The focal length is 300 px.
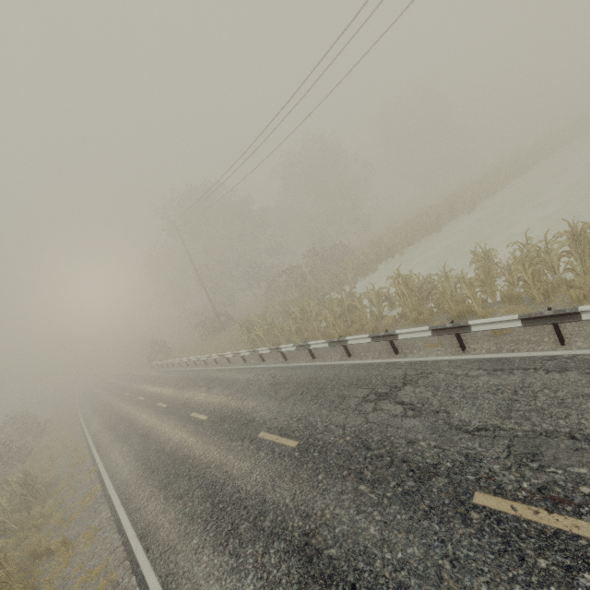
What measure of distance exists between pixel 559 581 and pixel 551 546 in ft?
1.10

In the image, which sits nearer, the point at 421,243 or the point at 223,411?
the point at 223,411

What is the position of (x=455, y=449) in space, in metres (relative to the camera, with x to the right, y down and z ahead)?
(2.73, 2.62, 5.01)

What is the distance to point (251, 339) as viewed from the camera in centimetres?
1811

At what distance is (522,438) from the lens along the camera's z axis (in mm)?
4617

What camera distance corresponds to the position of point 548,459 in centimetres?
414

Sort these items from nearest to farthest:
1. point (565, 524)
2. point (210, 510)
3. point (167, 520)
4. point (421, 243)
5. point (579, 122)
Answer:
point (565, 524) < point (210, 510) < point (167, 520) < point (421, 243) < point (579, 122)

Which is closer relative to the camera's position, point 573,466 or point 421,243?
point 573,466

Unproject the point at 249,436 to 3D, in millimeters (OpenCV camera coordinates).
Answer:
(-1364, 4231, 8820)

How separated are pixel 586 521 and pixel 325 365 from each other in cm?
787

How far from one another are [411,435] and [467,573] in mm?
2366

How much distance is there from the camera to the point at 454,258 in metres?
17.8

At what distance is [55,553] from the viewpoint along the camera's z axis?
893 centimetres

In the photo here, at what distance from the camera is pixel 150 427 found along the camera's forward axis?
14359 mm

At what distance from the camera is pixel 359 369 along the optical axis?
9.38m

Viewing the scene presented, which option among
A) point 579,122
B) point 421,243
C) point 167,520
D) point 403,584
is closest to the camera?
point 403,584

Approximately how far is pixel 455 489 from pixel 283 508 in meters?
3.20

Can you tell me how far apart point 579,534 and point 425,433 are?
2.45 m

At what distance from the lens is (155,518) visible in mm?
7660

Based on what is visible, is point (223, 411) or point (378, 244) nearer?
point (223, 411)
